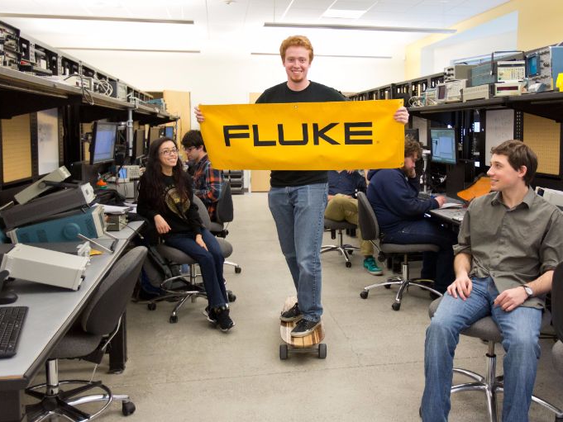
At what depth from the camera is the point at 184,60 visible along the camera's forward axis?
11.2 meters

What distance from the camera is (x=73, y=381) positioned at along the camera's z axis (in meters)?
2.38

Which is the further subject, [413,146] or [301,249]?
[413,146]

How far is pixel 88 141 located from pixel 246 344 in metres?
2.14

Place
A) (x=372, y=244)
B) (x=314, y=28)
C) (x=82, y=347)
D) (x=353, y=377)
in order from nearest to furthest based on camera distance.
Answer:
(x=82, y=347) < (x=353, y=377) < (x=372, y=244) < (x=314, y=28)

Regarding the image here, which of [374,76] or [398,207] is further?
[374,76]

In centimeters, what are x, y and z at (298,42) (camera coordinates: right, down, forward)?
(8, -81, 260)

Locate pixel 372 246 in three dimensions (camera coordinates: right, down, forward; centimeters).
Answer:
(81, 32, 477)

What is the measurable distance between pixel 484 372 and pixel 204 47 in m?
9.01

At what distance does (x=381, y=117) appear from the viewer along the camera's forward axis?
276 cm

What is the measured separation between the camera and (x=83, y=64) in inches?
179

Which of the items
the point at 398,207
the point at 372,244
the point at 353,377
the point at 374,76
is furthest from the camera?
the point at 374,76

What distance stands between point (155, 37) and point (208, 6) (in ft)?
8.05

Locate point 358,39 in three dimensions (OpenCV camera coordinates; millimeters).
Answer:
(1385, -3094, 9672)

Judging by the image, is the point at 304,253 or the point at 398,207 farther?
the point at 398,207

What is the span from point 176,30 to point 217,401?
7.68m

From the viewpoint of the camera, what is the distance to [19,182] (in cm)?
314

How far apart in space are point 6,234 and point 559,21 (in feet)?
23.2

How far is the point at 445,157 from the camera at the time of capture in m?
4.43

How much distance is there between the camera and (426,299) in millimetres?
3823

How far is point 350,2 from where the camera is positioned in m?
7.28

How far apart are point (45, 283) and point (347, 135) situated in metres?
1.62

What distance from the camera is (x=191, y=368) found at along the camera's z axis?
2754 millimetres
